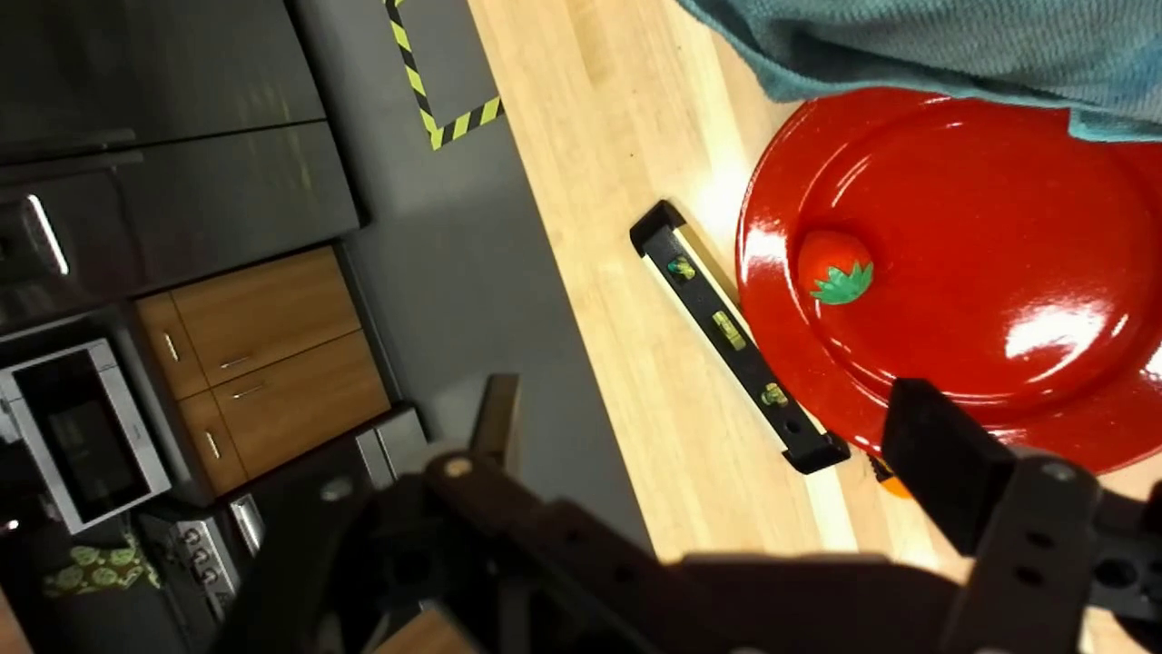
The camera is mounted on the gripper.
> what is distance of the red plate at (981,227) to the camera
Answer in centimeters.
37.6 centimeters
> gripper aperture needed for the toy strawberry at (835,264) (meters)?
0.044 meters
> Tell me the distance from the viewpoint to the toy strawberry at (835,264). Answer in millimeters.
398 millimeters
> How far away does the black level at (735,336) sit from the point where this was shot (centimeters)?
48.1 centimeters
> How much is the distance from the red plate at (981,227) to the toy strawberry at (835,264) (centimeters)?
7.9 centimeters
